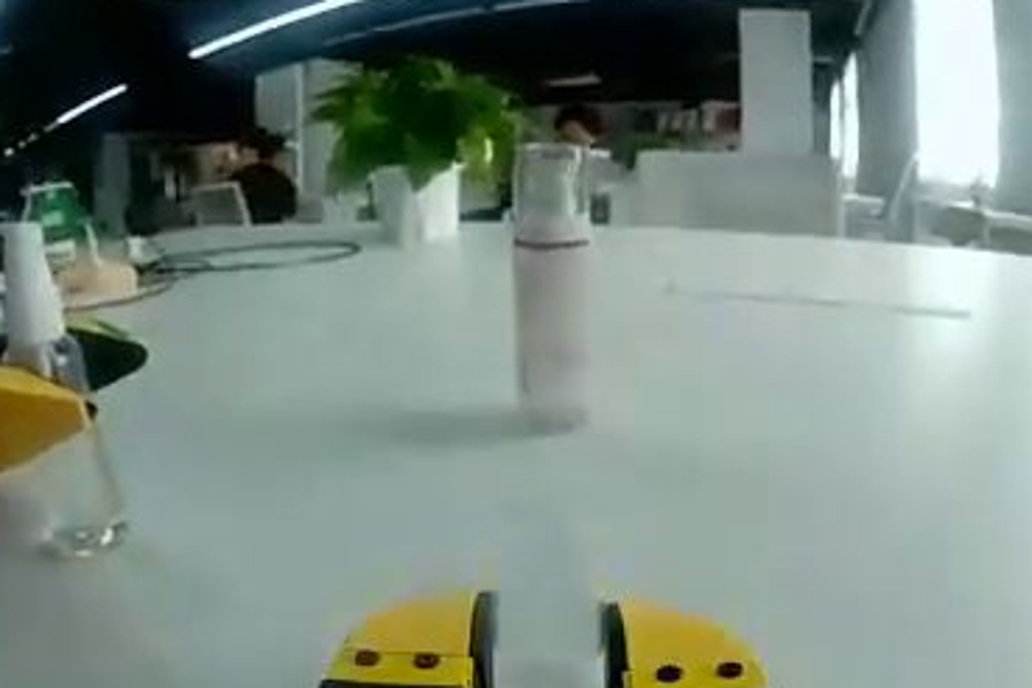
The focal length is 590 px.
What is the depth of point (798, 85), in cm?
479.1
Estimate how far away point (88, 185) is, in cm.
412.0
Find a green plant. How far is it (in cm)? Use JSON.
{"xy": [418, 118], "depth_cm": 85.4}
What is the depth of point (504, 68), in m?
5.23
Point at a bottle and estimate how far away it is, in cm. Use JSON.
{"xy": [555, 230], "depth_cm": 23.9}
